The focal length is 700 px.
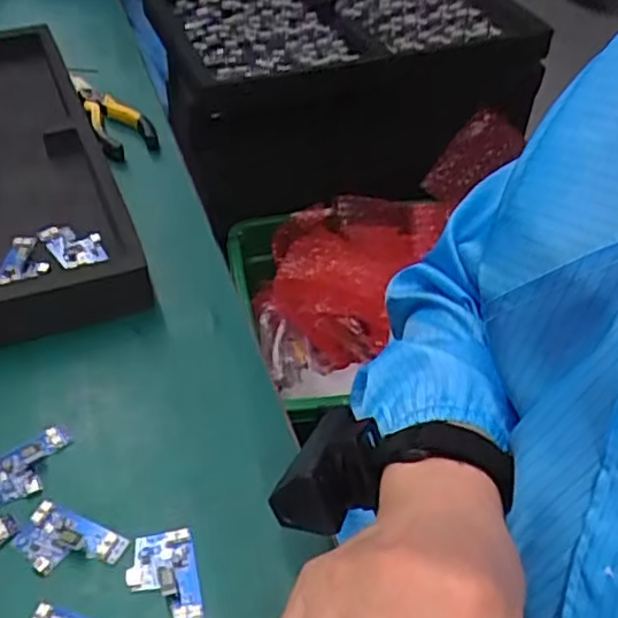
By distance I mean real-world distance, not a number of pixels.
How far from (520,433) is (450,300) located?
0.14m

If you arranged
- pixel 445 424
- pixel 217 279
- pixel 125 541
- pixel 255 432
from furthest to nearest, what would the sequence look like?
pixel 217 279 → pixel 255 432 → pixel 125 541 → pixel 445 424

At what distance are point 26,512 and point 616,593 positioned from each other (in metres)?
0.32

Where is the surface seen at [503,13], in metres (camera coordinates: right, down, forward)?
(0.229, -0.348, 0.847)

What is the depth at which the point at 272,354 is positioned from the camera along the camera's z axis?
772 mm

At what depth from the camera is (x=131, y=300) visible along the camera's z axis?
50.9 cm

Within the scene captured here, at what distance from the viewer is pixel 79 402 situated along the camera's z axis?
0.46m

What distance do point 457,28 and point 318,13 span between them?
0.576 feet

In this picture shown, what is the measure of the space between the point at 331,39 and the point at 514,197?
613 millimetres

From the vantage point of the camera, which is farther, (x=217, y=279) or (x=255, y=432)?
(x=217, y=279)

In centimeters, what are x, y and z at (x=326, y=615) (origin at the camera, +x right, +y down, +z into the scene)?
(0.6, 10.3, 23.0)

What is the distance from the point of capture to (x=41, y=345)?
0.50m

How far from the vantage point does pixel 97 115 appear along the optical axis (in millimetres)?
711

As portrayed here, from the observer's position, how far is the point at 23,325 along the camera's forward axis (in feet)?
1.61

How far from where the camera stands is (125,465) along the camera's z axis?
430 millimetres

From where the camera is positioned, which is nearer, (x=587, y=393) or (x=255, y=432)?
(x=587, y=393)

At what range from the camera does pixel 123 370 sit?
1.568 ft

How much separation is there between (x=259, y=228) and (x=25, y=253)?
1.203 ft

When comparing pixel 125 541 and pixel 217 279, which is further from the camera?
pixel 217 279

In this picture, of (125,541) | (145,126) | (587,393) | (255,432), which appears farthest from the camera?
(145,126)

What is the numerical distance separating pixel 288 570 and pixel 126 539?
0.09 metres

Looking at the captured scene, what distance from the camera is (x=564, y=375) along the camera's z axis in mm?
287

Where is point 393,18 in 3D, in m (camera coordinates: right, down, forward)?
(0.108, -0.372, 0.922)
